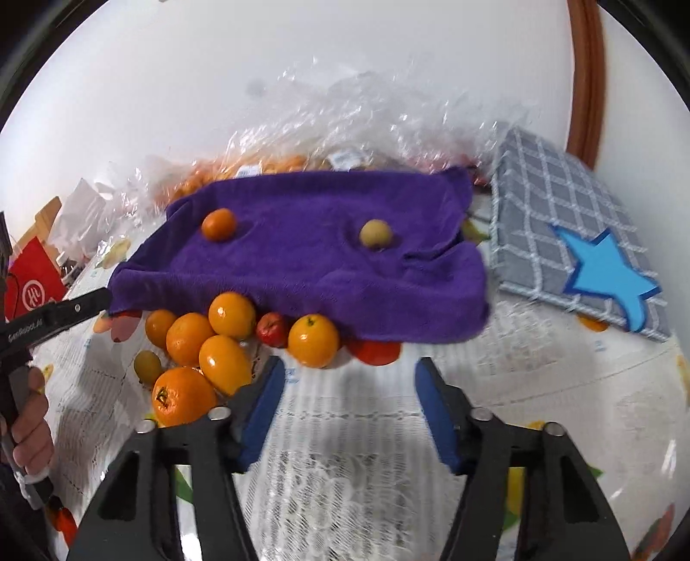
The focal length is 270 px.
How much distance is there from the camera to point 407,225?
0.862ft

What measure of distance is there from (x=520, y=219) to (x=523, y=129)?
217 mm

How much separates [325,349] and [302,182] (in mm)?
246

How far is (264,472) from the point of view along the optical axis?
0.382 feet

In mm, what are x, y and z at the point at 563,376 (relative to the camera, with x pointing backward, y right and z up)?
(-135, 151, -58)

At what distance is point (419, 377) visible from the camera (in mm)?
110

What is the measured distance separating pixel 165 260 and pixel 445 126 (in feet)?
1.249

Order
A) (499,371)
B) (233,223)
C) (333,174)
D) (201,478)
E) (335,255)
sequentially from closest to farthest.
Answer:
(201,478), (499,371), (335,255), (233,223), (333,174)

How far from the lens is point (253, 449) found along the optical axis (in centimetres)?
6.9

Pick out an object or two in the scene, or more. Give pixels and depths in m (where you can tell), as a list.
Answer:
- small yellowish round fruit (375,233): 0.224 m
- blue star (604,268)
- mandarin (219,225): 0.256 m
- small green fruit (148,366): 0.150 m
- purple towel (311,259): 0.233 m
- small red fruit (272,329): 0.167 m

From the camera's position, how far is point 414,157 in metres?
0.325

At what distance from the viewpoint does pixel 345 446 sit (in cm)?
12.7

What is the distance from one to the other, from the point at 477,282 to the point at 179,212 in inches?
13.45

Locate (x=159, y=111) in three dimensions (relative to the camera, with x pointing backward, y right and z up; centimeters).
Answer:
(-35.9, -41.4, 39.5)

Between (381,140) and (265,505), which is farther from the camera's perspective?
(381,140)

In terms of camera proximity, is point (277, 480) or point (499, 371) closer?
point (277, 480)

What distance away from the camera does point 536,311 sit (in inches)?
6.94

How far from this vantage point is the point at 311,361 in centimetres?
15.2
